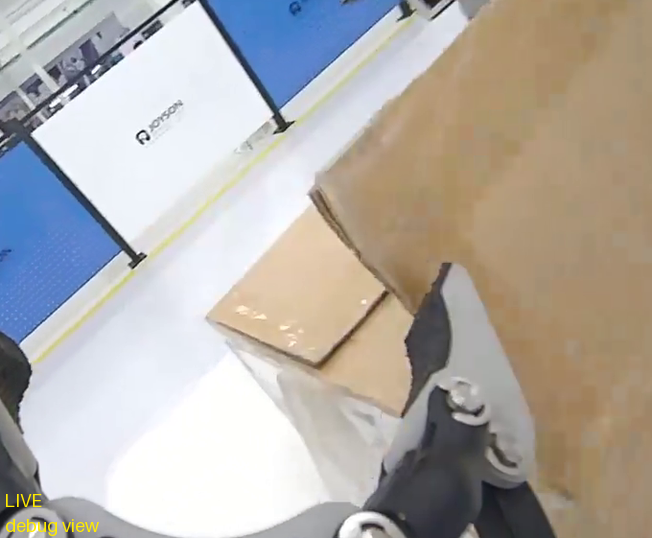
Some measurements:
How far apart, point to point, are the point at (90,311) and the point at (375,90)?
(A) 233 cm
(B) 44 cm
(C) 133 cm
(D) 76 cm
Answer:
A
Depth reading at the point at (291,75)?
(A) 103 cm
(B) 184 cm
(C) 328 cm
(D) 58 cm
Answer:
C
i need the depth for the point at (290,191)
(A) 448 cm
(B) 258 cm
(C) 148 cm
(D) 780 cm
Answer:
B
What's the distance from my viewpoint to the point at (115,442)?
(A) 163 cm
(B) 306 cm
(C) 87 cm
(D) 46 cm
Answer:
A
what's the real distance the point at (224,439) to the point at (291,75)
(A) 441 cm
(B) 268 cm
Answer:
B
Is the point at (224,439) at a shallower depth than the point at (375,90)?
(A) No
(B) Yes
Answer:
B
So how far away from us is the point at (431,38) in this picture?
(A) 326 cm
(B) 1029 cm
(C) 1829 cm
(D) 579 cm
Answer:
A
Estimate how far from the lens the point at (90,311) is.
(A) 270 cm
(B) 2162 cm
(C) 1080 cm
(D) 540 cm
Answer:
A
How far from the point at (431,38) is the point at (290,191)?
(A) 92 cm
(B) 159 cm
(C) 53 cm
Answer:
B
